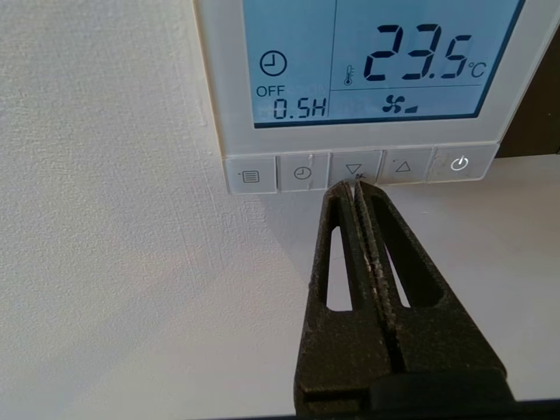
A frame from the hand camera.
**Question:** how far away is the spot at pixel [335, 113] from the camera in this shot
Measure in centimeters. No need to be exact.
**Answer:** Roughly 10cm.

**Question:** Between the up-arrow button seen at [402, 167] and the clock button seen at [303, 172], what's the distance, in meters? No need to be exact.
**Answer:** 0.03m

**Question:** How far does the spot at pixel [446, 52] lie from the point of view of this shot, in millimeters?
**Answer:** I'd say 87mm.

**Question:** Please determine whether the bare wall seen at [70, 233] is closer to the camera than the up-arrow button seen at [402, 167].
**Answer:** Nope.

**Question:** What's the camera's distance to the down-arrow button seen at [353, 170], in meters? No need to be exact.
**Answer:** About 0.11m from the camera.

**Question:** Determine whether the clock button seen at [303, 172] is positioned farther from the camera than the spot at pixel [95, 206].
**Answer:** Nope.

